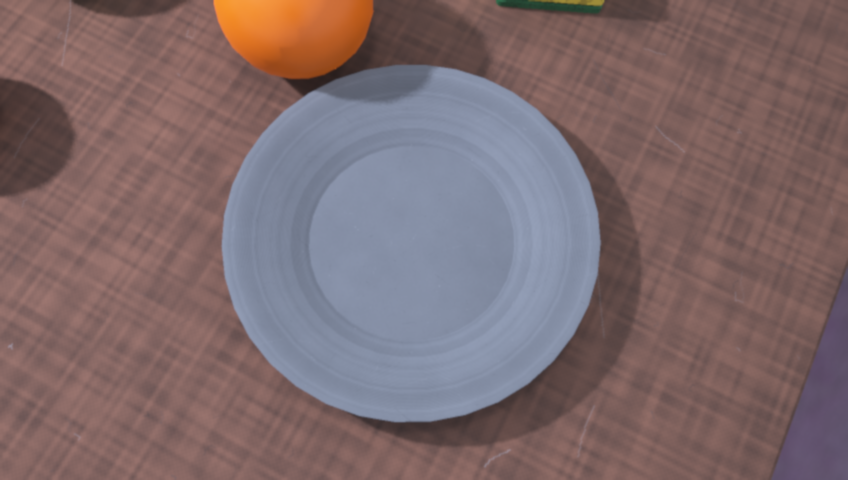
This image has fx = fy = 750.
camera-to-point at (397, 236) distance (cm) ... 35.8
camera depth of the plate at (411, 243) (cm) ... 35.7
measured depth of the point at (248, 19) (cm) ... 33.5
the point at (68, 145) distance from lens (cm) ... 37.7
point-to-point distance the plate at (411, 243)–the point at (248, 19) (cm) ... 12.6
